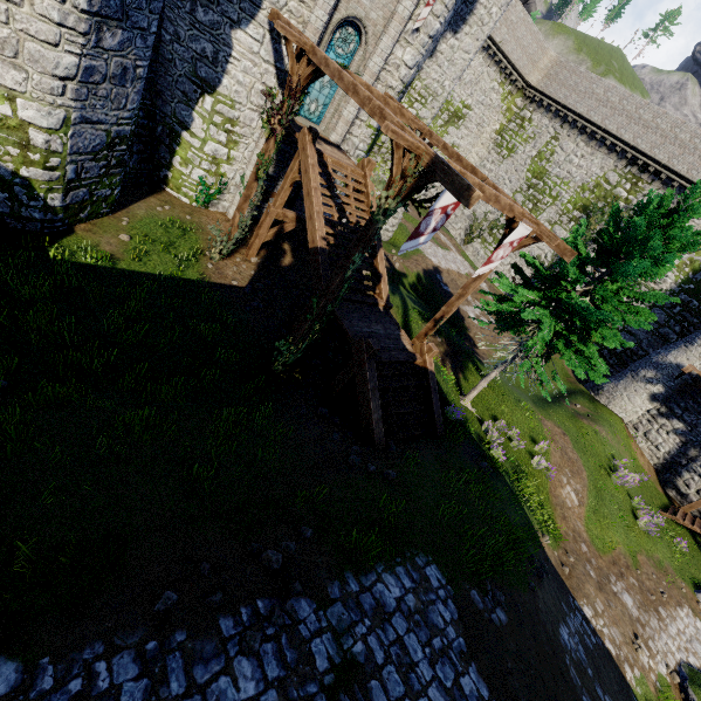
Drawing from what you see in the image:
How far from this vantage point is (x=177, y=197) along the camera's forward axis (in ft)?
53.3

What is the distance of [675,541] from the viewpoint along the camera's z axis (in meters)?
20.0

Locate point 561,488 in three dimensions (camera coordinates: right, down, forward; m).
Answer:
(9.06, 5.93, 16.38)

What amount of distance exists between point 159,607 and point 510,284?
44.5ft

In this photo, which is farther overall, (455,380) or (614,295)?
(455,380)

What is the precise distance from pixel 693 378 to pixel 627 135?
18.4 metres

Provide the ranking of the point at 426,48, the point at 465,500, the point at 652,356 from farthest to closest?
the point at 652,356 → the point at 426,48 → the point at 465,500

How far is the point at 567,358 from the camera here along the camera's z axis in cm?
1304

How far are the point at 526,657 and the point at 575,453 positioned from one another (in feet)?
45.5

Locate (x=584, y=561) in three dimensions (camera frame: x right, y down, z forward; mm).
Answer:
(8747, 7868, 14283)

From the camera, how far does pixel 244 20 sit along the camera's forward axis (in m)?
12.5

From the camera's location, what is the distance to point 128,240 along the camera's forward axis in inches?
498

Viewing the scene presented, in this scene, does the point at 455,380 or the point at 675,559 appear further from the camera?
the point at 675,559

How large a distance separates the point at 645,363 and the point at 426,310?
15635mm

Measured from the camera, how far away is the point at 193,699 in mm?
3971

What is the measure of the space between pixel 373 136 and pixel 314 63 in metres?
7.97

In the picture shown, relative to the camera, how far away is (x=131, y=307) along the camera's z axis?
10398 mm

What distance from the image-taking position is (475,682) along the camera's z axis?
5849 mm

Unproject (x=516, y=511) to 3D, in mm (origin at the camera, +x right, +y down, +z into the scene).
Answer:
(4958, 4816, 11356)

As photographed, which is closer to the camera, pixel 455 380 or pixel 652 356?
pixel 455 380

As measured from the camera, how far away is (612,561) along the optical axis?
1570 cm

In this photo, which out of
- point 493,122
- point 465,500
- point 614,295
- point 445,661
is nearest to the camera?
point 445,661

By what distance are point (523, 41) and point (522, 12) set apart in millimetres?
2209
